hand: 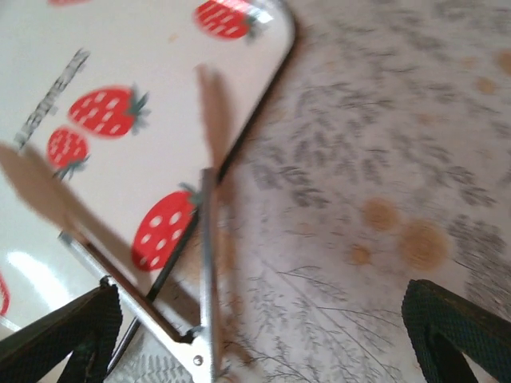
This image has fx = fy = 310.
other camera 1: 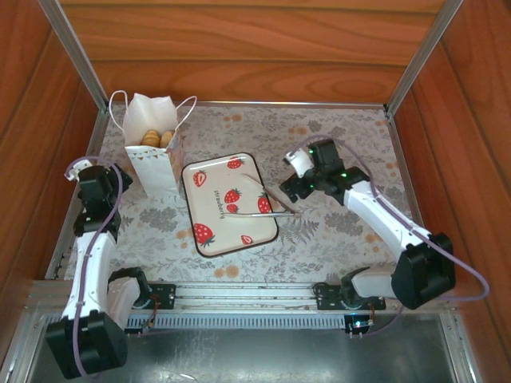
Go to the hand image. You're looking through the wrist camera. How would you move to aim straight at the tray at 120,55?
Shift 12.2 cm left and 5.9 cm up.
